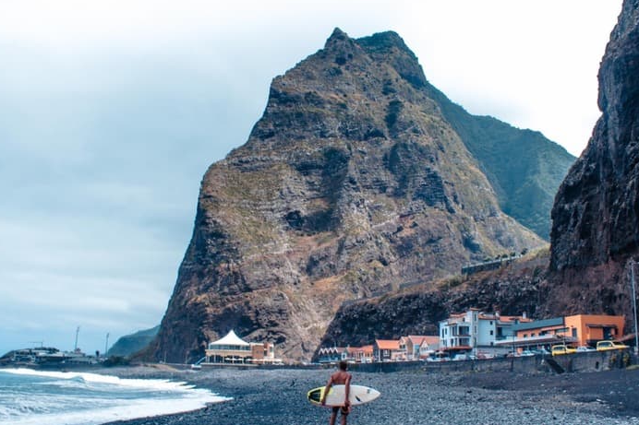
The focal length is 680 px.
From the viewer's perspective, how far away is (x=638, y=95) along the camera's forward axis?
51678 millimetres

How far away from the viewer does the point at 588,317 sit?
166 ft

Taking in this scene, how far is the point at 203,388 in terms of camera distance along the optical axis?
57867 mm

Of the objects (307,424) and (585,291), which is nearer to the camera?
(307,424)

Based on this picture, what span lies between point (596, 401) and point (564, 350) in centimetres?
2516

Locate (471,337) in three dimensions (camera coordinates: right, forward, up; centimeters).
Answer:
(1567, 6920, -1295)

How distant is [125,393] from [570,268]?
128 ft

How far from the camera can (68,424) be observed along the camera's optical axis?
24.9 metres

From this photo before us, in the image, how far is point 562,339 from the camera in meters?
51.7

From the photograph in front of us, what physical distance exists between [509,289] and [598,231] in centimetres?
2405

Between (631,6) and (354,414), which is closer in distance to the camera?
(354,414)

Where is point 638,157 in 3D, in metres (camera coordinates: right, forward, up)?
(23.41, 49.10, 4.07)

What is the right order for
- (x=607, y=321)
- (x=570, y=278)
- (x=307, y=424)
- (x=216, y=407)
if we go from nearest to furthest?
(x=307, y=424)
(x=216, y=407)
(x=607, y=321)
(x=570, y=278)

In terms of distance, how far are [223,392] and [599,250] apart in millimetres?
31974

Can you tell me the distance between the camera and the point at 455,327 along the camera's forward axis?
71.0 metres

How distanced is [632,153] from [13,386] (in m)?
56.6

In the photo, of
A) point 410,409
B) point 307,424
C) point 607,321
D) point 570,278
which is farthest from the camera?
point 570,278

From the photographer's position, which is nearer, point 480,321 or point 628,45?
point 628,45

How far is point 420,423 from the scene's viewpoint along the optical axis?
702 inches

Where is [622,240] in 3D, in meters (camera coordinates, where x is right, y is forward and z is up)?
(22.92, 50.52, -2.09)

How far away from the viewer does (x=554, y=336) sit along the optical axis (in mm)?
53412

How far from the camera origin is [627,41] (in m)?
53.8

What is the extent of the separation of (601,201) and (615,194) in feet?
10.3
